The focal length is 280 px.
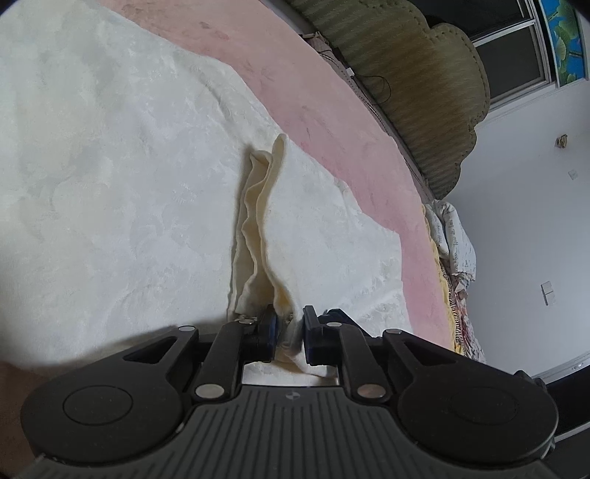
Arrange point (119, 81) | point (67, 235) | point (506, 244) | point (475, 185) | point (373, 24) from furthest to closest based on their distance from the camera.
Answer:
point (475, 185)
point (506, 244)
point (373, 24)
point (119, 81)
point (67, 235)

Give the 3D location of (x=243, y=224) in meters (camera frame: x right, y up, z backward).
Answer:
(-0.030, 0.015, -0.164)

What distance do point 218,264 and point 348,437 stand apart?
0.12m

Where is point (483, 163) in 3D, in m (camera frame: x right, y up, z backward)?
(1.536, 0.688, -1.733)

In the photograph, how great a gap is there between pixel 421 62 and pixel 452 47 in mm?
232

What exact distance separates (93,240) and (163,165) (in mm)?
61

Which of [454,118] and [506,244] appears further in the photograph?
[506,244]

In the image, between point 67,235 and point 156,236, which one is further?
point 156,236

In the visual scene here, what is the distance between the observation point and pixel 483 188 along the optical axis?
188.1cm

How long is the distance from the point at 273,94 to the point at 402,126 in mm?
1557

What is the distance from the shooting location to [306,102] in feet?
1.23

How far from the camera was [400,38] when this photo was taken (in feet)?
3.44

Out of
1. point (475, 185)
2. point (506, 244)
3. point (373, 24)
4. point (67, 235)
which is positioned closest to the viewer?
point (67, 235)

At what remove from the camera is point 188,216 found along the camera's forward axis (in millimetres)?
140

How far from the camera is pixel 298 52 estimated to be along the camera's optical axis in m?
0.47

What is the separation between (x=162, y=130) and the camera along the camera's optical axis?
0.14m

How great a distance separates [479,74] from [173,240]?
191.3 cm

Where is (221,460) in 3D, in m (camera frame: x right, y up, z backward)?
(-0.014, -0.041, -0.040)

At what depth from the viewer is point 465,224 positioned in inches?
75.80

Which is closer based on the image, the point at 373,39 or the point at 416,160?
the point at 373,39

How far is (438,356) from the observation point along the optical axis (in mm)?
76

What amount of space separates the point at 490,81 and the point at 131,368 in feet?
6.91

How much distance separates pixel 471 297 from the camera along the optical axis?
66.51 inches
